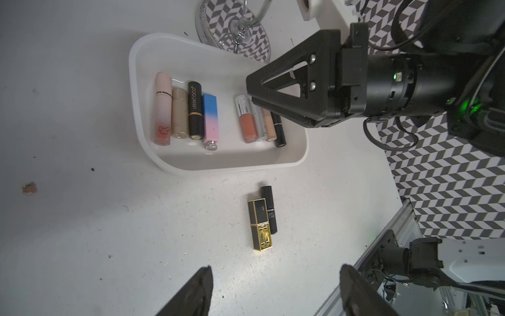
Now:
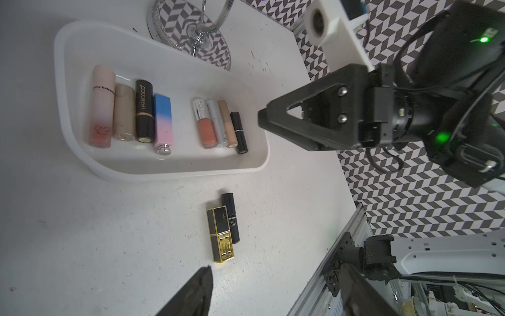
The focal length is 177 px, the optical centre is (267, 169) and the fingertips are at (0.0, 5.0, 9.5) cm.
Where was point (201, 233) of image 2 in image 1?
[242, 222]
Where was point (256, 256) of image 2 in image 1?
[292, 247]
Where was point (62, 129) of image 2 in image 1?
[136, 131]
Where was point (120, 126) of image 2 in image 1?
[177, 126]
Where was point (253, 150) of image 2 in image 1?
[292, 143]
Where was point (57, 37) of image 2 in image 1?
[131, 52]
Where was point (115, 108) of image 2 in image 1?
[173, 109]
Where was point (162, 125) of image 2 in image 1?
[210, 123]
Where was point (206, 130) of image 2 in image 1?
[247, 125]
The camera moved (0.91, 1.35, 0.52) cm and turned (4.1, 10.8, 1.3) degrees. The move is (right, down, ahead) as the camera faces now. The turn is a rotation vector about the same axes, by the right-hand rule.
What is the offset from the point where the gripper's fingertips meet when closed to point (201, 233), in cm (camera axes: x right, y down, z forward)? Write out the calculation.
Same point in image 1: (242, 222)
Lens distortion: small
Without the rotation = (242, 222) rotated by (-4.1, -10.8, -1.3) degrees = (207, 240)
Parallax in y = 240 - 233 = 7 px, too small to triangulate
Estimated depth ≈ 27.2 cm
Right of the camera ≈ -10.3 cm
Down from the camera ≈ 9.3 cm
Offset = (right, down, depth) - fingertips = (-10.3, 9.3, 27.2) - (0.0, 5.0, 9.5) = (-10.3, 4.3, 17.7) cm
Between the fingers? no
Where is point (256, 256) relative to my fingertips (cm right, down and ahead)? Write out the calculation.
Same point in image 1: (292, 247)
Lens distortion: small
Without the rotation = (292, 247) rotated by (-4.1, -10.8, -1.3) degrees = (261, 262)
Parallax in y = 262 - 256 = 6 px, too small to triangulate
Estimated depth ≈ 33.1 cm
Right of the camera ≈ -2.1 cm
Down from the camera ≈ 15.2 cm
Offset = (right, down, depth) - fingertips = (-2.1, 15.2, 33.1) - (0.0, 5.0, 9.5) = (-2.1, 10.2, 23.6) cm
Between the fingers? no
